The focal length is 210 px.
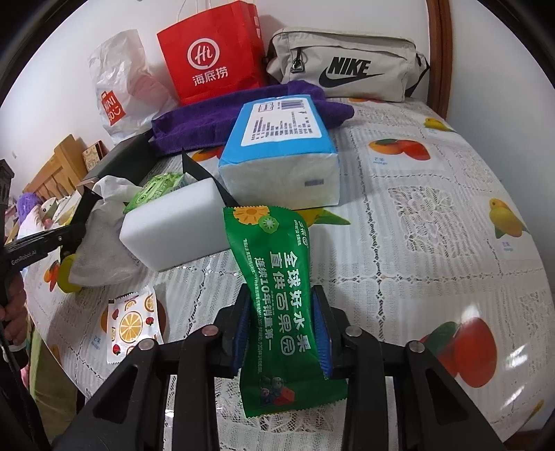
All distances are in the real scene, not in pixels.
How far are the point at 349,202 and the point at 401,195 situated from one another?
0.053m

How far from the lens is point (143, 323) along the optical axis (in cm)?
12.7

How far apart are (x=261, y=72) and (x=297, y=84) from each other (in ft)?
0.426

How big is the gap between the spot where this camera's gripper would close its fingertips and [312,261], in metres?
0.032

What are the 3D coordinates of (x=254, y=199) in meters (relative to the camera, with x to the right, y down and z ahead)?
(-0.022, -0.030, 0.172)

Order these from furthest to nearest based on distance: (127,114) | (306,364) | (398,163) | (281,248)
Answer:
(127,114) → (398,163) → (281,248) → (306,364)

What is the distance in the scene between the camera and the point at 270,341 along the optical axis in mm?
92

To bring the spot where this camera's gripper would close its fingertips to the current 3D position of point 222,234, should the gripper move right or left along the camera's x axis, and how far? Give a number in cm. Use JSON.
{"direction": "left", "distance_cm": 4.4}

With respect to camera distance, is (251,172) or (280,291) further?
(251,172)

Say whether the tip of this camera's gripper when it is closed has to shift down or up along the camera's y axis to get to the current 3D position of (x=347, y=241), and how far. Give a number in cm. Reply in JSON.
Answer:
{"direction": "up", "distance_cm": 3.2}

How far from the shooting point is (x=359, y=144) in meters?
0.239

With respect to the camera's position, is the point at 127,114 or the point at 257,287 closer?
the point at 257,287

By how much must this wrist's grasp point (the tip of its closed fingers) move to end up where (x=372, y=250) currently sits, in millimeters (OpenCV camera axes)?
(63, -26, 15)

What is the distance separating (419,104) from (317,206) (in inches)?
18.22

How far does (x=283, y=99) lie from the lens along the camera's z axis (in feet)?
0.713

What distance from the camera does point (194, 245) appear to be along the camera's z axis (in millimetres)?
147

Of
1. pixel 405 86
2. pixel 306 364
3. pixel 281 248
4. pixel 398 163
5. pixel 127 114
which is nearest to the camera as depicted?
pixel 306 364

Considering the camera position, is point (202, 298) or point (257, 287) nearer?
point (257, 287)

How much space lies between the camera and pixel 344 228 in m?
0.161

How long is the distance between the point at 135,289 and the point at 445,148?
0.413 m

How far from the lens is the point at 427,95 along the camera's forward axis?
430 millimetres

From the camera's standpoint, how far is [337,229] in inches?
6.33

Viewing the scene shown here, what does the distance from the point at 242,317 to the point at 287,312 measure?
0.079 feet

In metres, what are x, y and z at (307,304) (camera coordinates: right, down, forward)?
(0.012, 0.034, 0.102)

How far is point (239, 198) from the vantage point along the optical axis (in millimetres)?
171

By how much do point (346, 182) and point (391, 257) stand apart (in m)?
0.090

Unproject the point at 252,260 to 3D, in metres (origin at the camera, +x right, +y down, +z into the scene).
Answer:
(-0.015, 0.013, 0.107)
